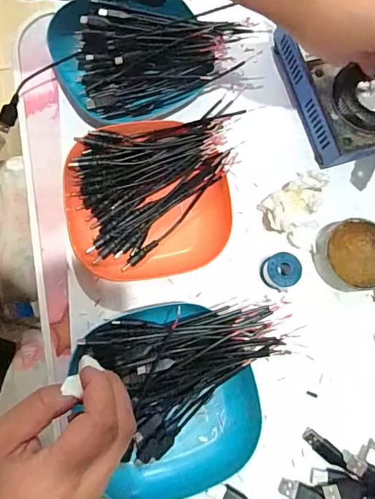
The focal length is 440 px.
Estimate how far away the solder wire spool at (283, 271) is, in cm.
39.0
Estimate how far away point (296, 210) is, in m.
0.389
